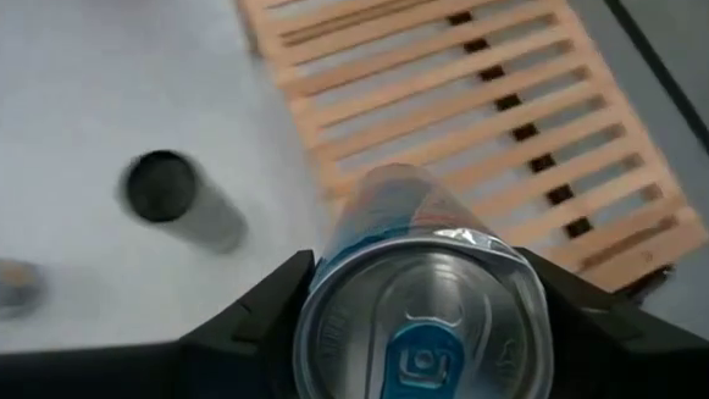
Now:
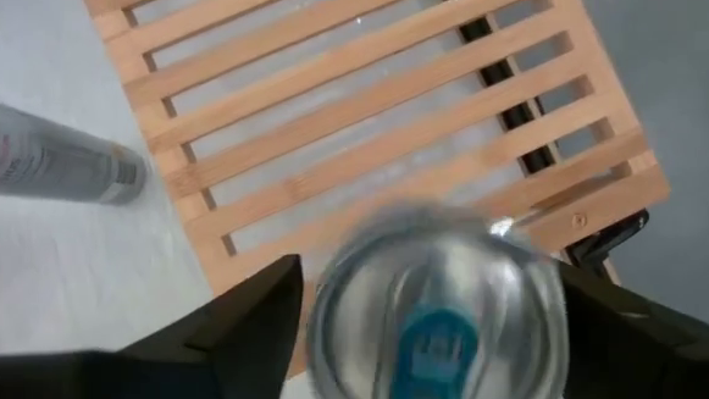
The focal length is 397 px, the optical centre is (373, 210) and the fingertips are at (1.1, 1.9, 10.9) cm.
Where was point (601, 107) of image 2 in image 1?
[651, 175]
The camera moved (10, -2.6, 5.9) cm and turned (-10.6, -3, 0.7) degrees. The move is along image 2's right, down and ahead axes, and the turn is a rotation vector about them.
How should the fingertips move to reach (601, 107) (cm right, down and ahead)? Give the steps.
Match in image 1: (651, 175)
Lens distortion: small
With the camera's turn undone = (651, 175) rotated by (10.6, 3, -0.7) degrees = (693, 92)
Parallax in x = 693 - 601 = 92 px
Pixels from centre = 693 - 373 = 320 px
Depth = (focal length * move right - pixels from centre * move ahead) / parallax = (397 * 10 - 320 * 5.9) / 92 = (3970 - 1888) / 92 = 2082 / 92 = 22.6 cm
Right of the camera = (x - centre x) * depth / focal length = (601 - 373) * 22.6 / 397 = 13.0 cm
Down from the camera = (y - centre y) * depth / focal length = (107 - 210) * 22.6 / 397 = -5.9 cm
From the fingertips = (right, down, depth) - fingertips = (13.0, -5.9, 22.6) - (1.1, 1.9, 10.9) = (11.9, -7.8, 11.7) cm
If I closed now, would that point be between the fingertips? no
